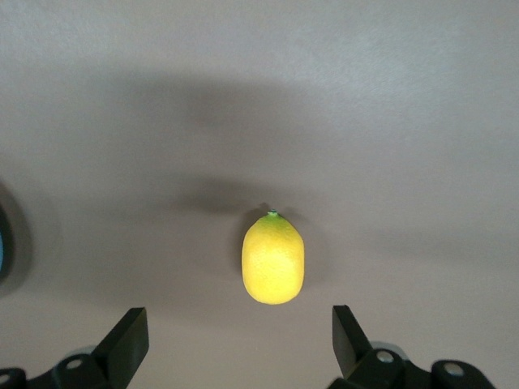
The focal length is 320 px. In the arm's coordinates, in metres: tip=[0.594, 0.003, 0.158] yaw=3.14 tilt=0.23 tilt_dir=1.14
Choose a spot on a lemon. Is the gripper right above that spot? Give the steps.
Lemon: pixel (272, 251)
Spot straight below the gripper: (264, 204)
Gap right in the picture ≈ 0.012 m
Gap up in the picture ≈ -0.022 m
Picture right, in the arm's axes = (cos(yaw), sin(yaw)) = (cos(3.14), sin(3.14)) = (-1.000, 0.002)
Picture up, in the arm's axes = (-sin(yaw), cos(yaw)) = (-0.002, -1.000)
Move = gap right * picture right + gap up * picture up = 0.012 * (-1.000, 0.002) + (-0.022) * (-0.002, -1.000) = (-0.012, 0.022) m
Target = tip + move = (0.594, 0.003) + (-0.012, 0.022) = (0.582, 0.025) m
Distance to move = sqrt((-0.012)^2 + 0.022^2) = 0.025 m
Lined up (within 0.02 m)? 0.025 >= 0.02, so no
